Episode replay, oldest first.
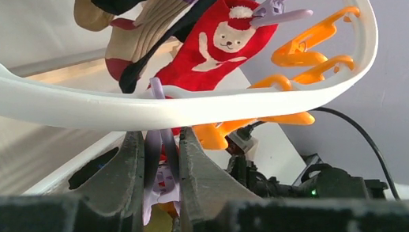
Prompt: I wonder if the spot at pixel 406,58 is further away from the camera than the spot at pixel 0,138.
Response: Yes.

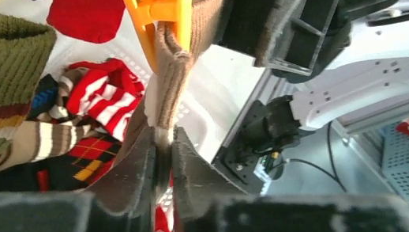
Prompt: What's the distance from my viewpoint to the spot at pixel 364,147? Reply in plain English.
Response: About 100.9 centimeters.

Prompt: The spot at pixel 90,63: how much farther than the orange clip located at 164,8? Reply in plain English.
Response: My estimate is 36.6 centimeters.

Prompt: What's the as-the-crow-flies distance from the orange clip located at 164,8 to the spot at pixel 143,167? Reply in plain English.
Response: I'd say 5.5 centimeters.

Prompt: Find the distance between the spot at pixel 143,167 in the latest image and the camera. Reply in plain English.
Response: The depth is 9.7 centimeters.

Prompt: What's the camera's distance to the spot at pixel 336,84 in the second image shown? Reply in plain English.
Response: The spot at pixel 336,84 in the second image shown sits about 55.9 centimeters away.

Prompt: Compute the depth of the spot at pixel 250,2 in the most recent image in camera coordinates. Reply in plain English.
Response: The depth is 20.3 centimeters.

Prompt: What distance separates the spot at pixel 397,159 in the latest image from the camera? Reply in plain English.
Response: It's about 99.3 centimeters away.

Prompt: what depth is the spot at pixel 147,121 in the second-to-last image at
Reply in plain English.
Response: 11.7 centimeters, roughly.

